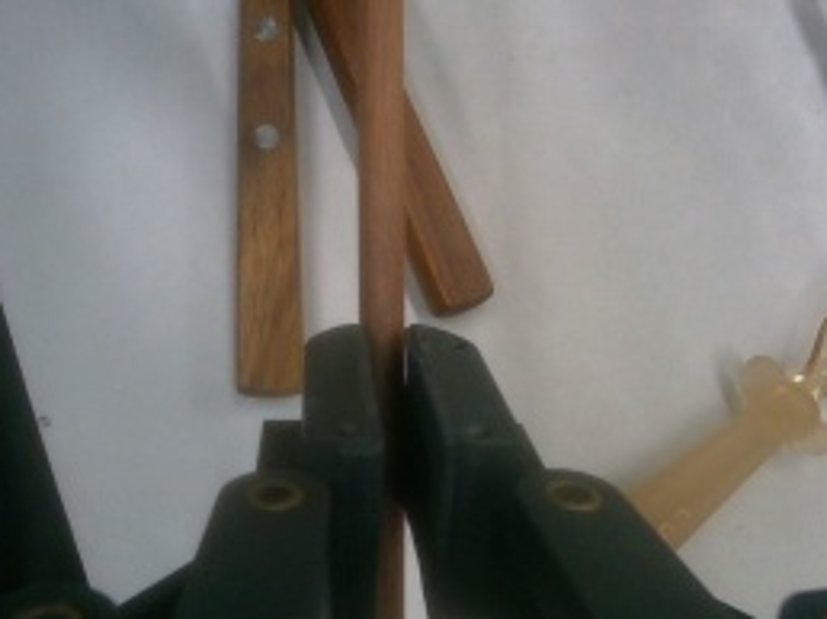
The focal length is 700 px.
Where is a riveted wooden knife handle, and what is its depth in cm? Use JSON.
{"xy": [270, 367], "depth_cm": 16.2}
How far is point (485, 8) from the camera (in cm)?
18.2
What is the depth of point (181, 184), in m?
0.177
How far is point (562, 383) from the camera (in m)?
0.174
